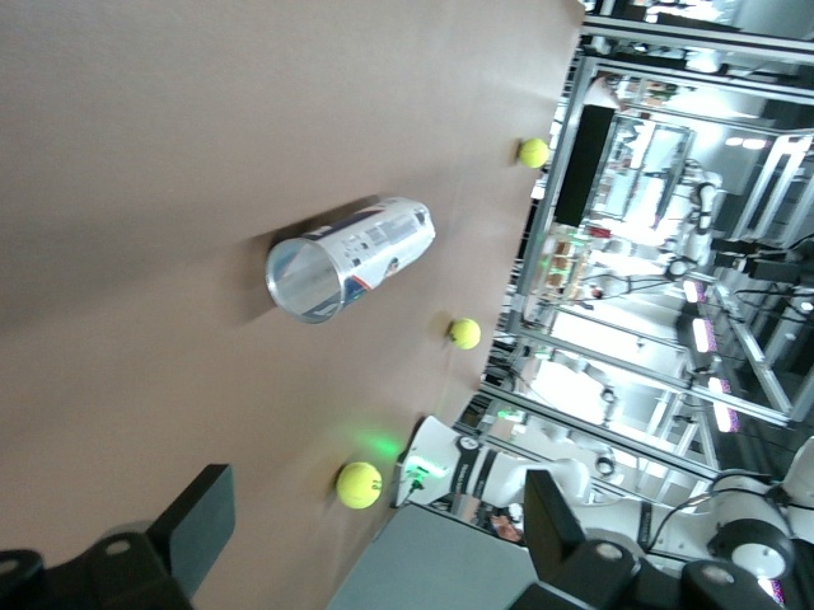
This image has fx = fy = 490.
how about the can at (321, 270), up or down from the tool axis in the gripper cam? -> up
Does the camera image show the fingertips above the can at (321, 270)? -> no
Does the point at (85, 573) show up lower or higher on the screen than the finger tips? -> lower
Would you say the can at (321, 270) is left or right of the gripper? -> left
